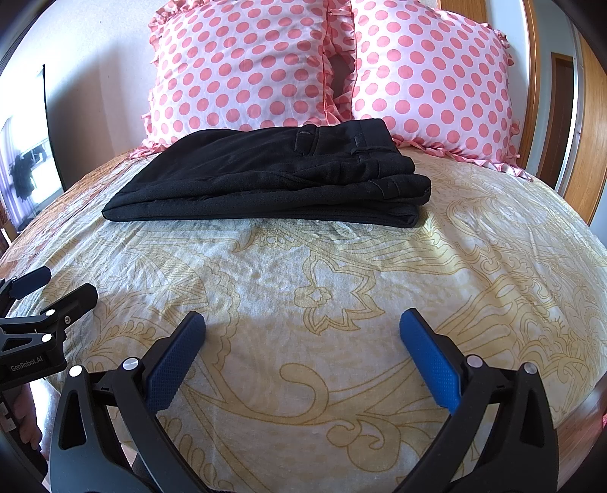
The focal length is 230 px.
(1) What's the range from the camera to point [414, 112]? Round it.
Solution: About 0.34m
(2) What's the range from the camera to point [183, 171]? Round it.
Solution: About 0.23m
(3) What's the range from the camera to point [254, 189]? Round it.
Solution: About 0.18m
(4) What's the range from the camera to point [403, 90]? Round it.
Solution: About 0.32m
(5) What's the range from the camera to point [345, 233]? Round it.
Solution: About 0.17m
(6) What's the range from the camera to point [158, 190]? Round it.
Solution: About 0.18m
